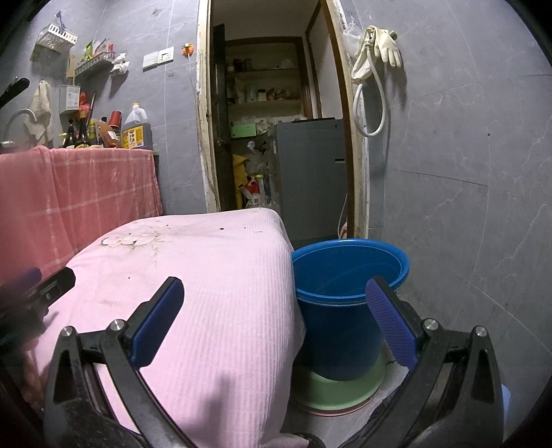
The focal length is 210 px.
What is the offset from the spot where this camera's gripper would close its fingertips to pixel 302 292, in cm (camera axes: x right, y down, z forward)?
(4.8, 8.1, 19.6)

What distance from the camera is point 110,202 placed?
495mm

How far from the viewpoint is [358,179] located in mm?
958

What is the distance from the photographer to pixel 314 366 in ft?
1.29

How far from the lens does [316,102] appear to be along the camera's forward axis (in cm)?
185.5

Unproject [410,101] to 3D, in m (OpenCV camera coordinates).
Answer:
(0.544, -0.465, 0.609)

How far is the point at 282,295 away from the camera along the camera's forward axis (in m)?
0.24

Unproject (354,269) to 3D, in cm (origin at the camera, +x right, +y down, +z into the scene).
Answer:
(21.3, 13.1, 51.3)

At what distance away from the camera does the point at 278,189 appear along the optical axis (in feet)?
4.62

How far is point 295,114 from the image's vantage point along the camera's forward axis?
203.3 centimetres

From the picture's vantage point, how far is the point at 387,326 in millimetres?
78

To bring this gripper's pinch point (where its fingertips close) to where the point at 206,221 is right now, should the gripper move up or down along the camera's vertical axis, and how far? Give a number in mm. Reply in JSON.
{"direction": "up", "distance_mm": 32}

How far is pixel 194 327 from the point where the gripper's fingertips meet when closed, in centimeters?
10.4

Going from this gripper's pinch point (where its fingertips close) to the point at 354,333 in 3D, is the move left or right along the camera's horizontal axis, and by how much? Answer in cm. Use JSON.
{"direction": "right", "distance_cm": 14.3}

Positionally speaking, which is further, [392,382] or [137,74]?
[137,74]

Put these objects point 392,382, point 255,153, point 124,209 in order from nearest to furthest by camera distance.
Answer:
point 392,382
point 124,209
point 255,153

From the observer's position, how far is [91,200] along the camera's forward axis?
40.8cm

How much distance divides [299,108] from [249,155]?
789 millimetres

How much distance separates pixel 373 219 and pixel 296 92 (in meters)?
1.67

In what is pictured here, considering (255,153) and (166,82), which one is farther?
(255,153)

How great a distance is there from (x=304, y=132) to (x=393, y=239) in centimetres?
80.5

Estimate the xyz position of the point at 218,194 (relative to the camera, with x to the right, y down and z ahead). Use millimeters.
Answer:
(-252, -115, 965)

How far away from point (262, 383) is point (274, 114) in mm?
2252

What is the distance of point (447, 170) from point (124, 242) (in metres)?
0.92

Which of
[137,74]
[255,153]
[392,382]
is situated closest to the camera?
[392,382]

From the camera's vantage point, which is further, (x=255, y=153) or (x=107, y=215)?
(x=255, y=153)

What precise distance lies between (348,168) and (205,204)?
2.443 ft
